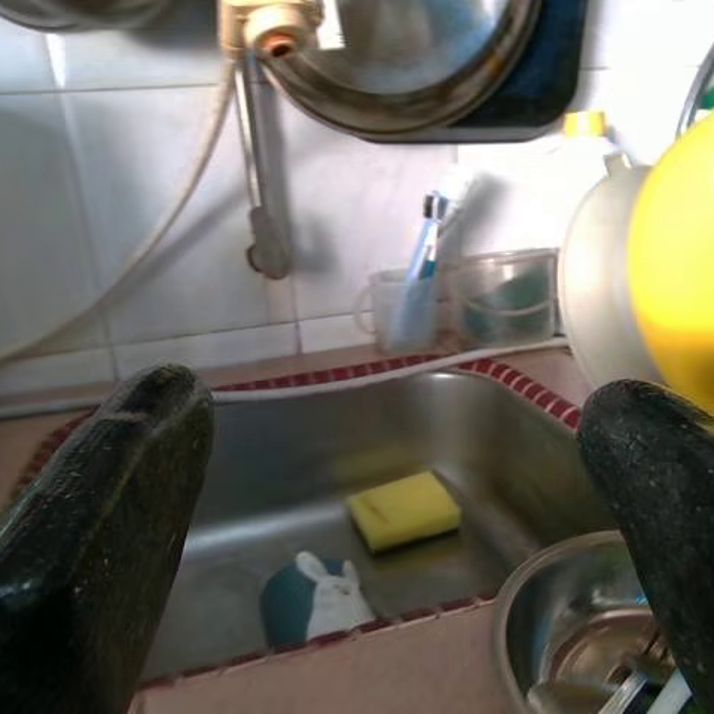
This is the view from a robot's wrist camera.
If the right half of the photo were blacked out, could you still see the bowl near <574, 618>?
No.

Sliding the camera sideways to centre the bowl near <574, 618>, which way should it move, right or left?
Right.

